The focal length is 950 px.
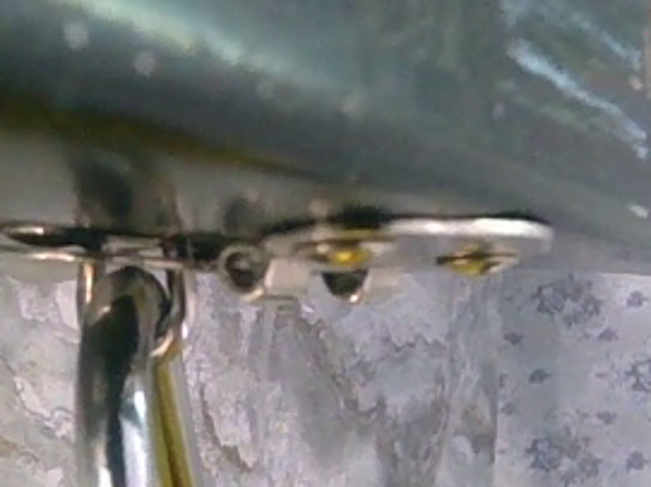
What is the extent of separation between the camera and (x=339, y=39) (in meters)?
0.04

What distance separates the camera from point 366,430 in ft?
1.19

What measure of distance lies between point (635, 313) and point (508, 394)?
10.5cm

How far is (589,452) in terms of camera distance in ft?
2.21

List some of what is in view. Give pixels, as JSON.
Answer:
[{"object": "metal clasp", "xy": [279, 245]}]

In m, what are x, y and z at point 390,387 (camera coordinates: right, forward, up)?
(0.026, 0.396, -0.060)

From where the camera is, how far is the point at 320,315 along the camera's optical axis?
322mm

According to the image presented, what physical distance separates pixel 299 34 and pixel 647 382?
68.8cm

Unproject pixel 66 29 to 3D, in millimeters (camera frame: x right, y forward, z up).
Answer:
(-9, 31, 7)

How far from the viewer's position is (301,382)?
0.30 meters

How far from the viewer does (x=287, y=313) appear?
11.60 inches

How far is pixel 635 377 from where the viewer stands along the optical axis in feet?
2.25

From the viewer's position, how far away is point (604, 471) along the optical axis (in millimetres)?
666
